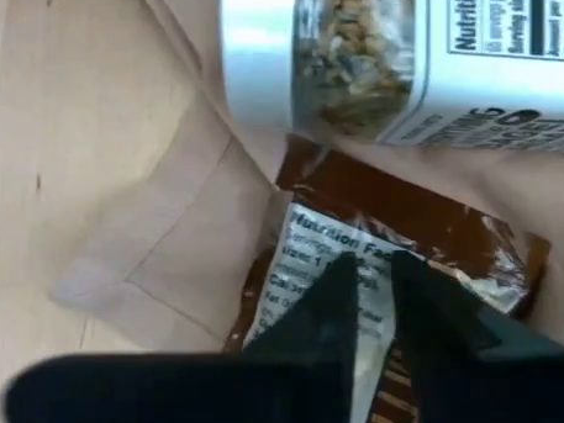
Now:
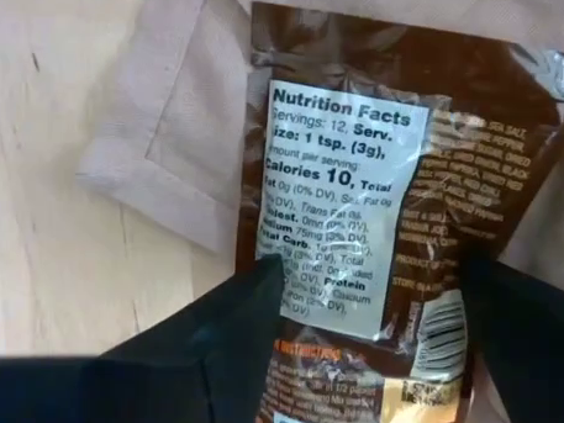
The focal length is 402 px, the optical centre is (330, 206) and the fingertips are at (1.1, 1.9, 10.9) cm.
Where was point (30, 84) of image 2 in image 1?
[26, 204]
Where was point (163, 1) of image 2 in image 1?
[181, 156]
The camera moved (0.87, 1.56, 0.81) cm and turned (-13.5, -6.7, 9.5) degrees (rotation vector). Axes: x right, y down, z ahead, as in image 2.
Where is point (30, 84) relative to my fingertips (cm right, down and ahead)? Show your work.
In image 1: (26, 204)
Lens distortion: small
Without the rotation = (26, 204) rotated by (13.5, 6.7, -9.5) degrees = (86, 156)
Disparity in y = 156 − 84 = 72 px
Pixels from centre = 156 − 206 = -50 px
Depth = (focal length × move down − pixels from centre × move ahead) / disparity = (402 × 1.56 − (-50) × 0.81) / 72 = (627.12 − (-40.5)) / 72 = 667.62 / 72 = 9.3 cm
Right of the camera = (x − centre x) × depth / focal length = (30 − 330) × 9.3 / 402 = -6.9 cm
Down from the camera = (y − centre y) × depth / focal length = (84 − 206) × 9.3 / 402 = -2.8 cm
Offset = (right, down, depth) − fingertips = (-6.9, -2.8, 9.3) − (1.1, 1.9, 10.9) = (-8.0, -4.7, -1.6) cm
If I closed now, would that point be between the fingertips? no
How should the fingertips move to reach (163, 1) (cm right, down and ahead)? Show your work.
In image 1: (181, 156)
Lens distortion: small
Without the rotation = (181, 156) rotated by (13.5, 6.7, -9.5) degrees = (212, 82)
Disparity in y = 82 − 1 = 81 px
Pixels from centre = 82 − 206 = -124 px
Depth = (focal length × move down − pixels from centre × move ahead) / disparity = (402 × 1.56 − (-124) × 0.81) / 81 = (627.12 − (-100.44)) / 81 = 727.56 / 81 = 9.0 cm
Right of the camera = (x − centre x) × depth / focal length = (163 − 330) × 9.0 / 402 = -3.7 cm
Down from the camera = (y − centre y) × depth / focal length = (1 − 206) × 9.0 / 402 = -4.6 cm
Offset = (right, down, depth) − fingertips = (-3.7, -4.6, 9.0) − (1.1, 1.9, 10.9) = (-4.8, -6.5, -1.9) cm
If I closed now, would that point be between the fingertips? no
